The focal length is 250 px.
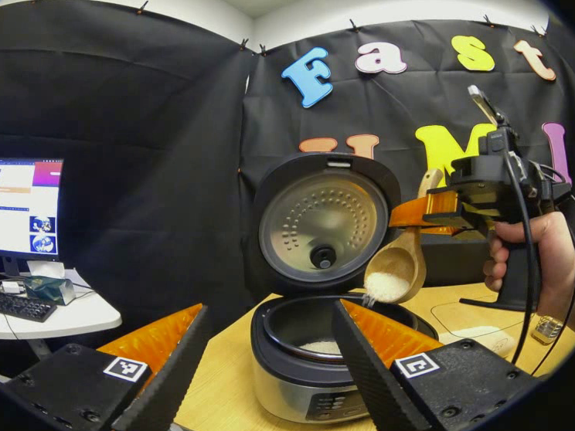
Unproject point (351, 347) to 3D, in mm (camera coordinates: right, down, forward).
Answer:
(33, 77, 106)

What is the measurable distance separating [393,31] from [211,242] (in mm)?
1313

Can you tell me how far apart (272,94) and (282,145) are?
0.315 metres

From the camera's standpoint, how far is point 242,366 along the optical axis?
0.320 metres

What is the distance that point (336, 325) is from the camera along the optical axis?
0.140 meters

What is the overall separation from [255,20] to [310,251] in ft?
7.240

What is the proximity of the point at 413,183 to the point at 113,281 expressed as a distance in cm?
110.3

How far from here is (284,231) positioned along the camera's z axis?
1.118ft

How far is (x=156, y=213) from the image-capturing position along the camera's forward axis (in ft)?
2.623

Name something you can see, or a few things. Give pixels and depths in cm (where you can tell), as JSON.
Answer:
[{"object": "rice cooker", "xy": [297, 386], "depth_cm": 17.4}, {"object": "white side table", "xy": [75, 320]}, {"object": "wooden table", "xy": [229, 402]}, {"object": "wooden spoon", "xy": [396, 270]}, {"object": "monitor", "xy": [4, 206]}, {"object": "keyboard", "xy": [4, 302]}]

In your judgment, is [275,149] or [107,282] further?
[275,149]

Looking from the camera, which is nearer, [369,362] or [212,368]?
[369,362]

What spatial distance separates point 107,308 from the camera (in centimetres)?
41.4

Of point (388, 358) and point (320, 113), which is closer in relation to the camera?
point (388, 358)

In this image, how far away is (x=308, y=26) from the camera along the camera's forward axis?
1167 mm

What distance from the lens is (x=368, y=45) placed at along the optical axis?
2.539ft

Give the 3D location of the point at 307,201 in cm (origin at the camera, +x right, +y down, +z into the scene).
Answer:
(2.7, -2.0, 32.4)

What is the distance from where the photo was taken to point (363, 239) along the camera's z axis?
363mm
